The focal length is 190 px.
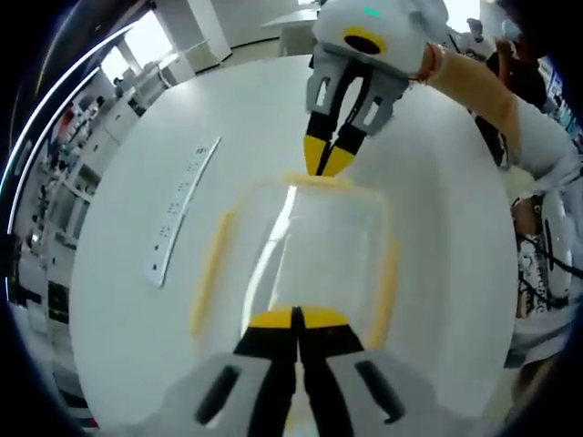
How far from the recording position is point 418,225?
0.21 meters

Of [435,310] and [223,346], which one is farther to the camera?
[223,346]

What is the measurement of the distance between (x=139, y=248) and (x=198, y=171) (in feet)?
0.61

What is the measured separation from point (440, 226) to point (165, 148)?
57.3 cm

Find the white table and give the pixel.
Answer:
(119, 319)

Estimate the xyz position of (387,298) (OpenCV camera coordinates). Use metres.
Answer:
(0.101, 0.087, 0.181)

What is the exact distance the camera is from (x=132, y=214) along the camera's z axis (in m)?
0.31

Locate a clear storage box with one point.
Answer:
[313, 255]

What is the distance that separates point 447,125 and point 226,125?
466 millimetres

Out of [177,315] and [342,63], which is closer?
[342,63]

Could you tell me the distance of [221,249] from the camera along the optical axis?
0.24 meters

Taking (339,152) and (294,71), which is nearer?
(339,152)

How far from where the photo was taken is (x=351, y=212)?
0.23 metres

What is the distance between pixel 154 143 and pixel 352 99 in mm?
527

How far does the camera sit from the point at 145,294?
23.0 cm

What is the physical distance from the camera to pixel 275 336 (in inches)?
2.84

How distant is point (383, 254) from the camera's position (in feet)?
0.66

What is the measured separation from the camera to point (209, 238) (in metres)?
0.25

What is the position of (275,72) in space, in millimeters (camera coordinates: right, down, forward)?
(-58, -424, 434)
